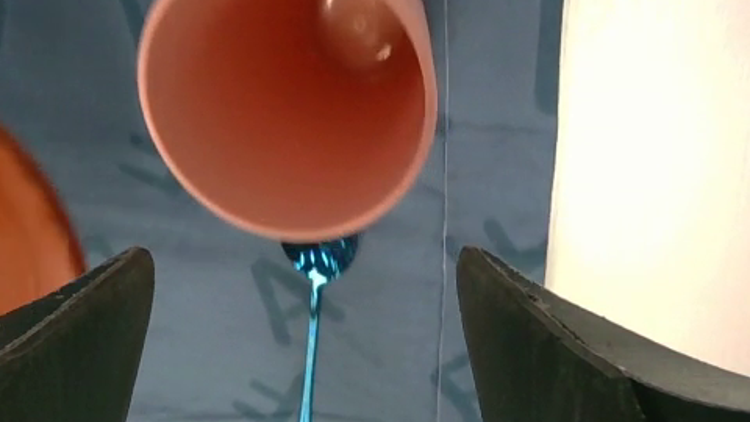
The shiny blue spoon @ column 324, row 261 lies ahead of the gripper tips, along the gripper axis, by 9.1 cm.
